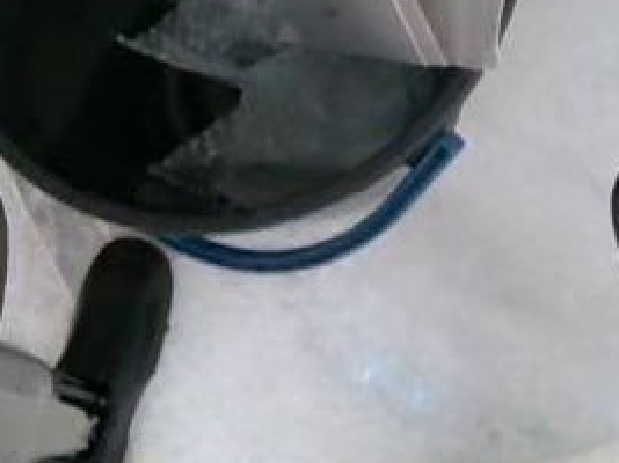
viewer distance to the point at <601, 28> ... 651 millimetres
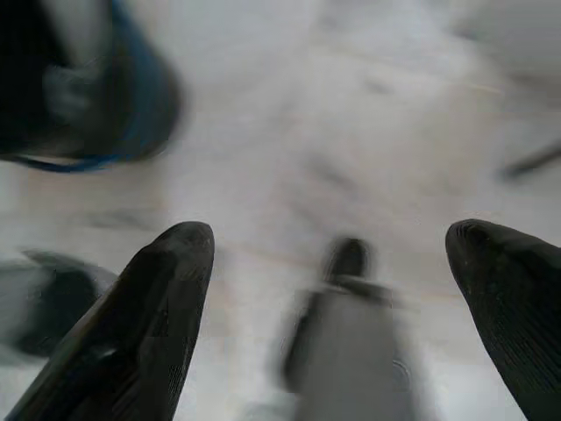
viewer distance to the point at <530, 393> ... 66 millimetres
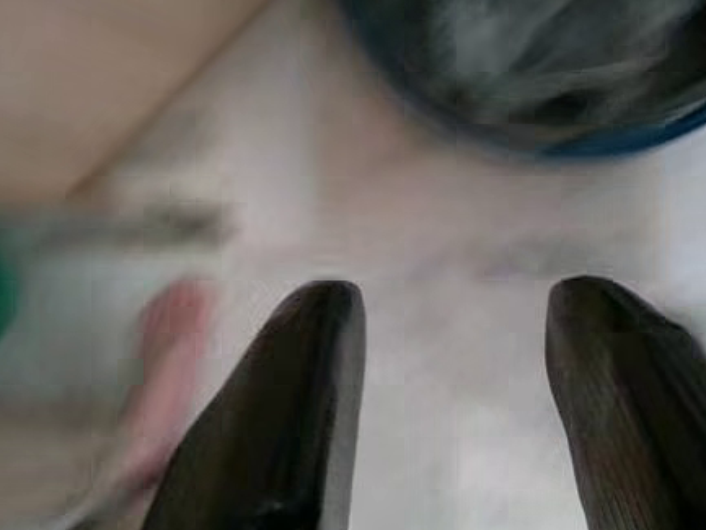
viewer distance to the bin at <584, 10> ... 503 millimetres
